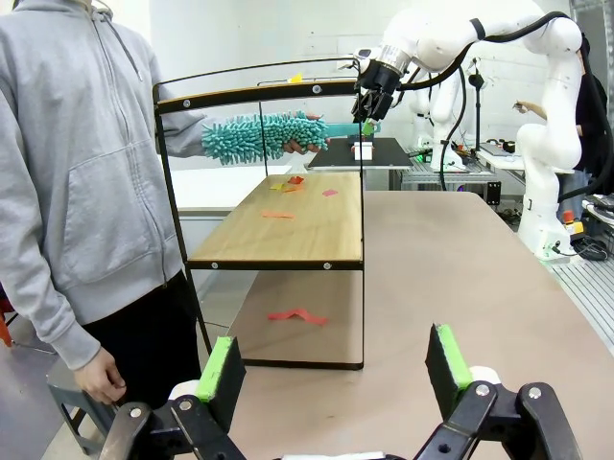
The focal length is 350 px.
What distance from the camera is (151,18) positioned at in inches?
60.63

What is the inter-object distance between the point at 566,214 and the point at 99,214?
50.79 inches

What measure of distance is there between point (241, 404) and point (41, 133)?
46.4 cm

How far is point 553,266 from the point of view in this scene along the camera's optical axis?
841 mm

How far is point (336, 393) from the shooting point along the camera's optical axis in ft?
1.280

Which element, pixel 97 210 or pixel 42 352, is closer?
pixel 97 210

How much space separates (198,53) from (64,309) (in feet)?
7.823

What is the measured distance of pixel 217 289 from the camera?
7.408ft

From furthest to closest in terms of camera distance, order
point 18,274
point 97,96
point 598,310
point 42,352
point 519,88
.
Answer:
point 519,88, point 42,352, point 598,310, point 97,96, point 18,274

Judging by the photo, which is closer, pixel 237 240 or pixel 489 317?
pixel 237 240

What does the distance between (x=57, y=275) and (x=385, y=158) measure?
1912 millimetres

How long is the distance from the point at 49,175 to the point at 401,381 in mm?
567

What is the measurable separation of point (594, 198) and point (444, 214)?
30.43 inches

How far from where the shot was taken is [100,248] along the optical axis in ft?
1.578

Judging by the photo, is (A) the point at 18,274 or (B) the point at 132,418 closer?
(B) the point at 132,418

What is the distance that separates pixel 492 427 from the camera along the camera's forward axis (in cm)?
8.9

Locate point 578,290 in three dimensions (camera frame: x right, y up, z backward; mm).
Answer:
(703, -114, -730)

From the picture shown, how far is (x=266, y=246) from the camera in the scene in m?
0.397

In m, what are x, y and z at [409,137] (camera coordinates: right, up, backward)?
(0.933, 1.087, -3.204)

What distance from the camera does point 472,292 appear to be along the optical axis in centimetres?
55.5

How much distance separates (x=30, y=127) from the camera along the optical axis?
0.352 m

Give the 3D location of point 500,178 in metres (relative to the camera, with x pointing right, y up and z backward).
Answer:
(1.143, 0.426, -1.895)

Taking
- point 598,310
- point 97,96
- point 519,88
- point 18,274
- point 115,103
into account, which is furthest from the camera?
point 519,88
